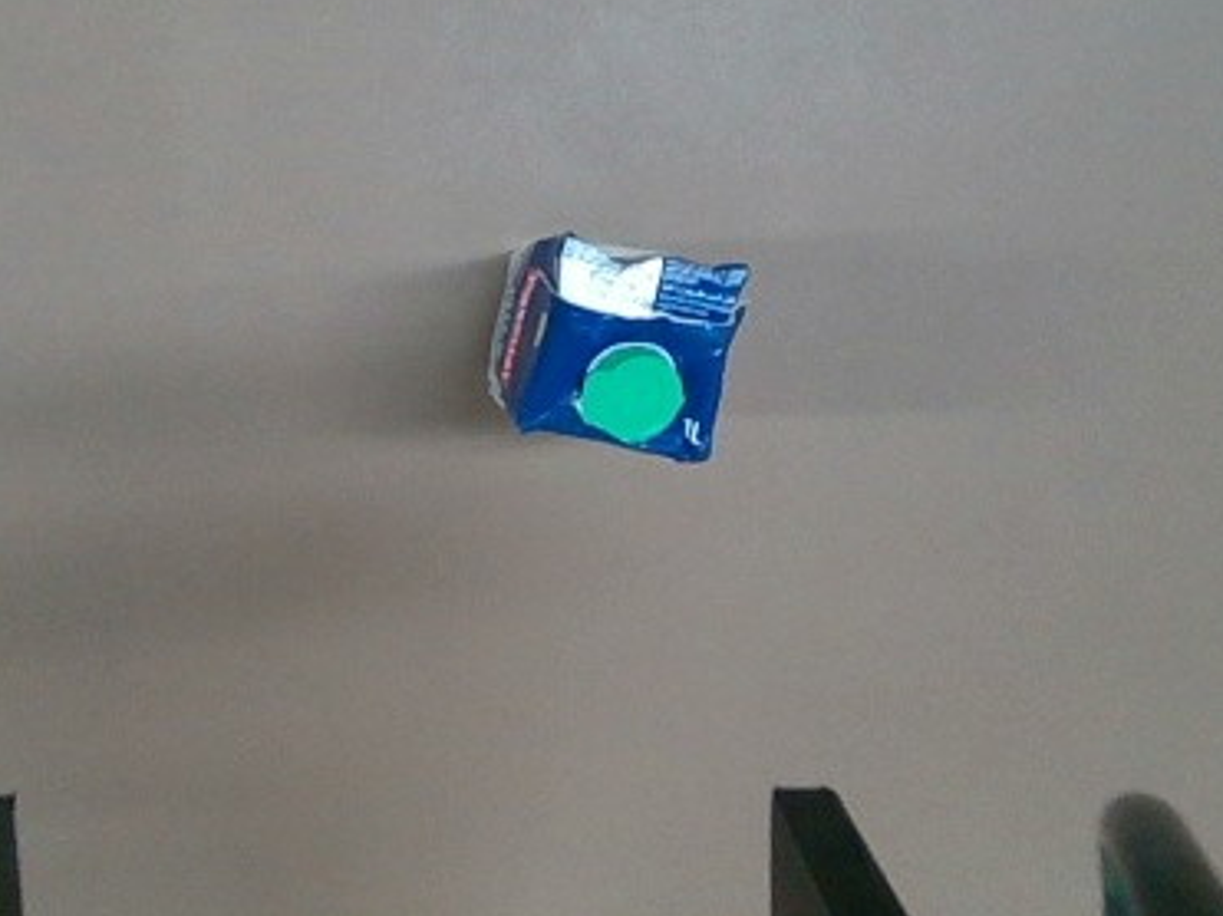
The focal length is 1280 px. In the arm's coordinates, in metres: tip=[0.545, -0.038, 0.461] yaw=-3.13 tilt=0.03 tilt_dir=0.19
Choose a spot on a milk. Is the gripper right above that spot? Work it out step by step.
Milk: at (624, 350)
Spot straight below the gripper: (472, 354)
Offset right in the image ≈ 0.054 m
Offset up in the image ≈ 0.026 m
Image right, in the arm's axes = (cos(yaw), sin(yaw)) = (cos(-3.13), sin(-3.13)) = (-1.000, -0.012)
Image up, in the arm's axes = (-sin(yaw), cos(yaw)) = (0.012, -1.000)
Move = offset right * image right + offset up * image up = 0.054 * (-1.000, -0.012) + 0.026 * (0.012, -1.000) = (-0.054, -0.027) m
Target = tip + move = (0.545, -0.038) + (-0.054, -0.027) = (0.491, -0.065) m
Distance to move = sqrt((-0.054)^2 + (-0.027)^2) = 0.060 m
Lined up (within 0.02 m)? 0.060 >= 0.02, so no
